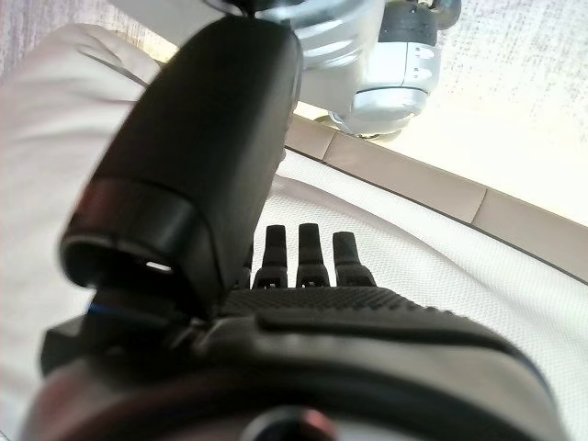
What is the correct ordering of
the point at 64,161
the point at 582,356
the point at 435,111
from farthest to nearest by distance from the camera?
the point at 435,111, the point at 64,161, the point at 582,356

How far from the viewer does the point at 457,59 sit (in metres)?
0.548

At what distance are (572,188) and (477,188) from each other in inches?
11.79

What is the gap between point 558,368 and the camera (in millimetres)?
288

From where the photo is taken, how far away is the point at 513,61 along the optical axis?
1.694 feet

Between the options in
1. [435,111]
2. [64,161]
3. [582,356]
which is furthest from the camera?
[435,111]

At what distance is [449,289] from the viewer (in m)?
0.317

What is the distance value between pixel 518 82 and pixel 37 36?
1639 mm

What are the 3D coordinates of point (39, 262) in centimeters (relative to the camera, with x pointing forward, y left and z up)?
(40.5, 33.6, -6.4)

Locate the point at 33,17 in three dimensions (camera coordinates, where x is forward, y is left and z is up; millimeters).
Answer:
(1134, 979, 828)

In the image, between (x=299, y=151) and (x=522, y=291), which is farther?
(x=299, y=151)

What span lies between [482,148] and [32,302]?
83.0 centimetres

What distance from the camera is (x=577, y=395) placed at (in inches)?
10.73

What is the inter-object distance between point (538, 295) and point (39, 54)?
0.832 metres

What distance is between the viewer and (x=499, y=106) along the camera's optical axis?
53.5 cm

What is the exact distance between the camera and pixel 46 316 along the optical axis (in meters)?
0.403

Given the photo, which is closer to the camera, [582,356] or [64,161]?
[582,356]

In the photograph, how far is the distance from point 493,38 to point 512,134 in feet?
0.607

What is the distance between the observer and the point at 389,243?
1.099 feet

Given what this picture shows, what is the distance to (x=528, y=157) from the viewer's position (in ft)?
1.743

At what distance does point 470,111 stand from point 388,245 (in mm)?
416

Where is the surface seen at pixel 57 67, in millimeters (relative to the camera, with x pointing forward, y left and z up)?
(484, 371, 262)
